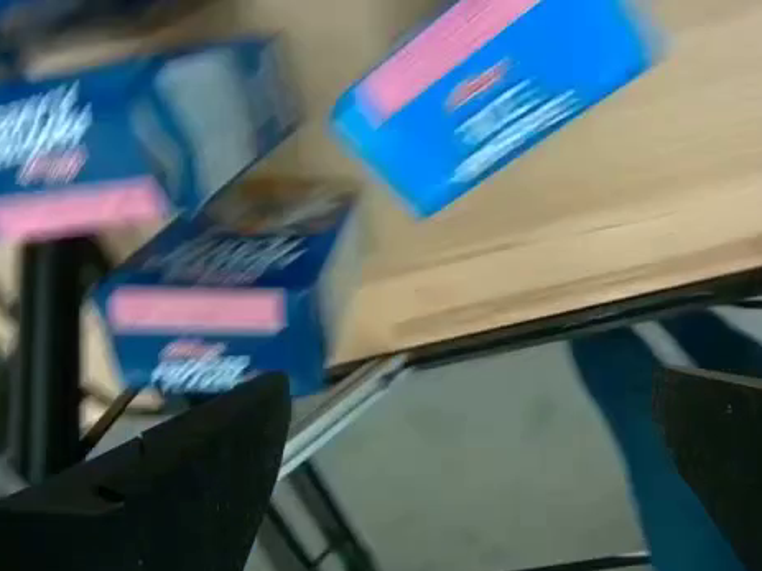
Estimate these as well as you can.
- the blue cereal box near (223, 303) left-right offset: 76 mm to the left
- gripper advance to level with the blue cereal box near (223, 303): 70 mm
